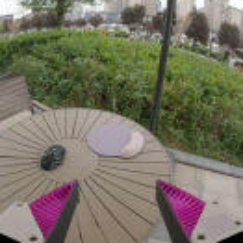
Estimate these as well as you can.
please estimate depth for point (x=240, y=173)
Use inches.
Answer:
about 60.3 in
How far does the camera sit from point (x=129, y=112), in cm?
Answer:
about 203.5 cm
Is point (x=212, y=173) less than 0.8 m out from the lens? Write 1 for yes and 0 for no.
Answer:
0
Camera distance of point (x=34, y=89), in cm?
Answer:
about 247.7 cm
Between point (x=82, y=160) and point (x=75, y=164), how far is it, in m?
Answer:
about 0.035 m
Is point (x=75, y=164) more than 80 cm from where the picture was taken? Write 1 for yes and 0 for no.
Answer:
0
